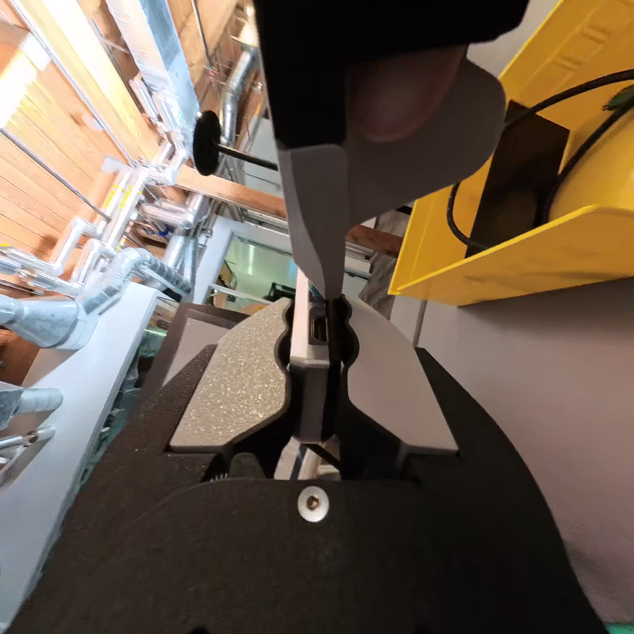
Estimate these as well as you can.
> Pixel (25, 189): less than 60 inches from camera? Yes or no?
no
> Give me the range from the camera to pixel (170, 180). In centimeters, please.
269.5 centimeters from the camera.
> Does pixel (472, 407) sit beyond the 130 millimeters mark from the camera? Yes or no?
no
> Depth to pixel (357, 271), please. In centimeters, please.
Estimated at 443.2 centimeters.
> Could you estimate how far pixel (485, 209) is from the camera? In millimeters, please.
Somewhere near 275 millimeters.
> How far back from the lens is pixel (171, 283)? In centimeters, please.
Pixel (171, 283) sits about 314.7 centimeters away.
